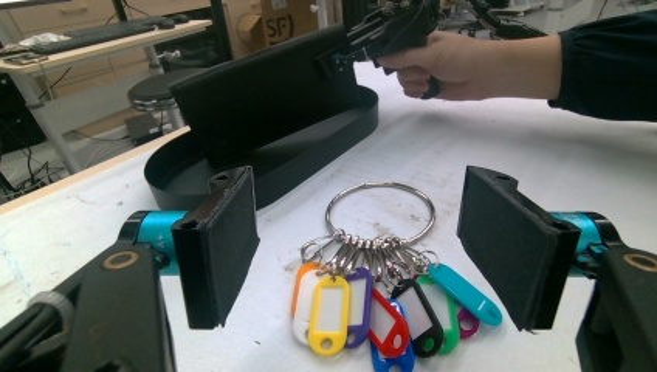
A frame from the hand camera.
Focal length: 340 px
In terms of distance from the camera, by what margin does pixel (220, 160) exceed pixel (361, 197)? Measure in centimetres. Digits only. 7.4
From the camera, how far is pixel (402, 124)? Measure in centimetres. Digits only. 41.6
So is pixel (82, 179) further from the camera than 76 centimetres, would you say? no
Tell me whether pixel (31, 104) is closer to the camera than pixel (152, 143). no
